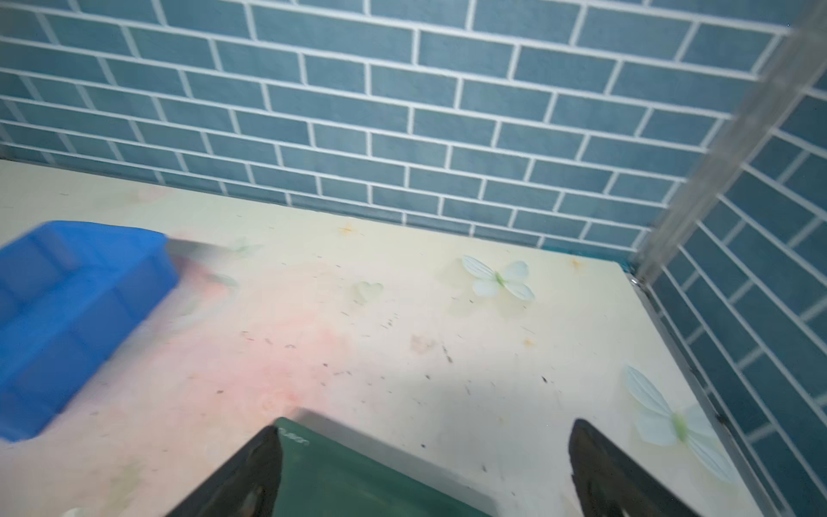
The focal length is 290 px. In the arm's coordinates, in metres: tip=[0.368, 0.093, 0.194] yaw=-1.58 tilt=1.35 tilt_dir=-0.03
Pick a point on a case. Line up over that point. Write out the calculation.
Case: pixel (358, 479)
Going straight down, the gripper lands: below the image
Gap right in the image ≈ -0.032 m
Gap up in the image ≈ 0.033 m
Image right, in the arm's axes = (cos(yaw), sin(yaw)) = (cos(-1.58), sin(-1.58)) = (-0.009, -1.000)
Image up, in the arm's axes = (-sin(yaw), cos(yaw)) = (1.000, -0.009)
Move = gap right · image right + gap up · image up = -0.032 · (-0.009, -1.000) + 0.033 · (1.000, -0.009) = (0.033, 0.032) m
Target = tip + move = (0.368, 0.093) + (0.033, 0.032) = (0.401, 0.125) m
Length of the move = √(0.033² + 0.032²) = 0.046 m
Lined up to begin with (within 0.02 m)? 0.046 ≥ 0.02, so no
